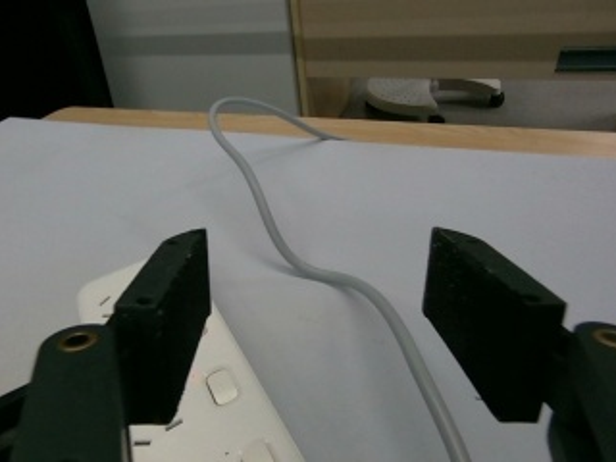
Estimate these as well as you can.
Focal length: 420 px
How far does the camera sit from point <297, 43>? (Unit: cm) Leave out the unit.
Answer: 137.0
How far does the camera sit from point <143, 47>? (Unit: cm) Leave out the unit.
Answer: 147.9
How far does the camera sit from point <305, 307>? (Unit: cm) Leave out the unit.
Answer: 25.9
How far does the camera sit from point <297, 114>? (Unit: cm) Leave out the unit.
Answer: 150.7
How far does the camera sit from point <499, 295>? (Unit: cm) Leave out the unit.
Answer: 7.8
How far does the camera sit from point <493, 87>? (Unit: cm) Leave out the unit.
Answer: 178.9
